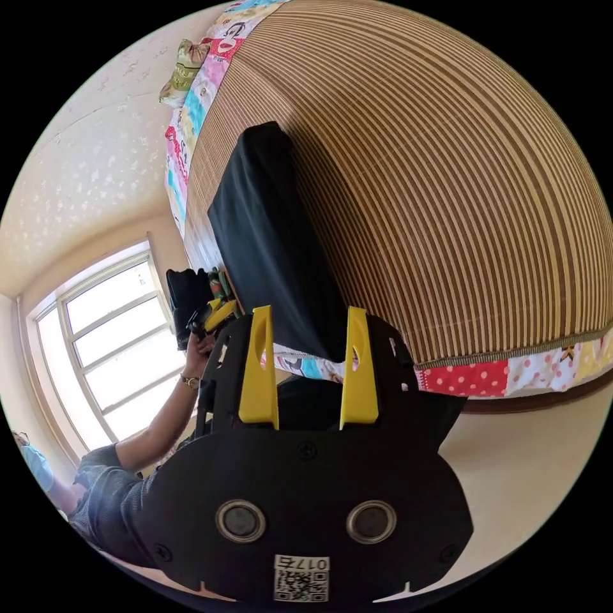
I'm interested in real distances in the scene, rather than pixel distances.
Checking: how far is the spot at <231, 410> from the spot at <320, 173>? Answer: I'd say 9.7 inches.
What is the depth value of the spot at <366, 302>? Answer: 8.6 inches.
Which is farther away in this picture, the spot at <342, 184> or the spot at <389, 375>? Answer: The spot at <342, 184> is more distant.
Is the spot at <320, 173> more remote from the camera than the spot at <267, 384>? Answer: yes
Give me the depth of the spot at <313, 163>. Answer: It's 7.0 inches away.
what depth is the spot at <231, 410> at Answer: Roughly 2.4 inches from the viewpoint.
